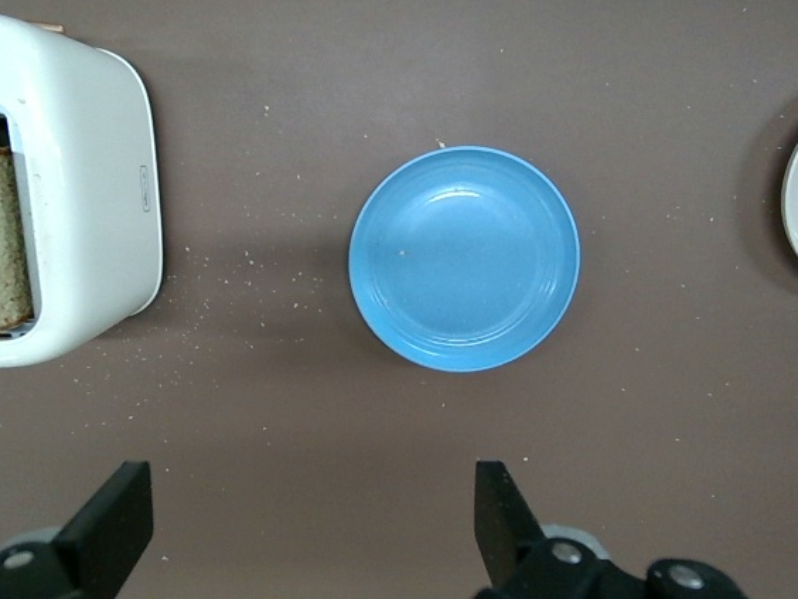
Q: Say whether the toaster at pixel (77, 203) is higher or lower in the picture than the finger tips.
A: higher
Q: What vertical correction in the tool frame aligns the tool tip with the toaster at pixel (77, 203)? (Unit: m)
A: up: 0.085 meters
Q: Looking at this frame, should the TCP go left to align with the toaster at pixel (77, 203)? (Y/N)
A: Y
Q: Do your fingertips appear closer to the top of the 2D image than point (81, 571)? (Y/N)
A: Y
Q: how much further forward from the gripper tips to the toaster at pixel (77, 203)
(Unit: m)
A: 0.188 meters
